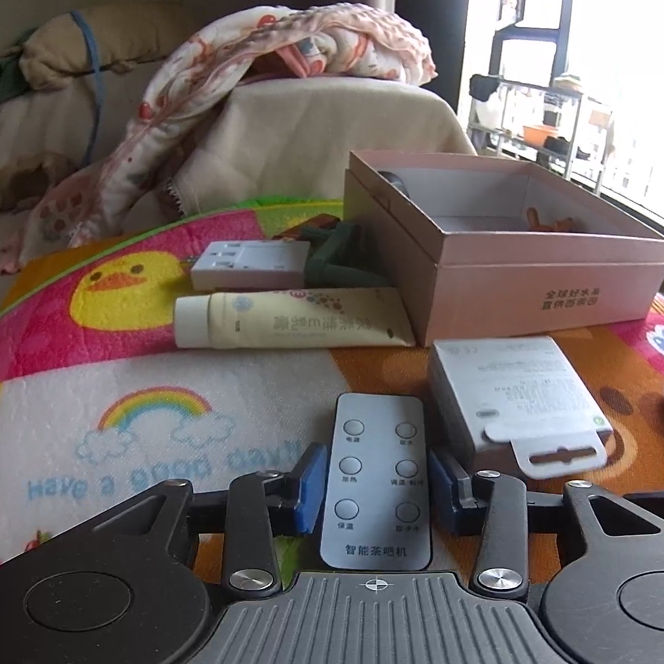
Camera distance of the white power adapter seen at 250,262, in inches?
10.5 in.
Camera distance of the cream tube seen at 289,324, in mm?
220 mm.
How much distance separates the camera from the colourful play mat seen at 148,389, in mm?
190 mm.
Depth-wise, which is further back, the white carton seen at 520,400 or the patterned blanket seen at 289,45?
The patterned blanket.
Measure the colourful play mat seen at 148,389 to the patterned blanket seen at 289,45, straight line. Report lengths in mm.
397 mm.
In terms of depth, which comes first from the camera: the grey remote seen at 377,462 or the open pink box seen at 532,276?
The grey remote.
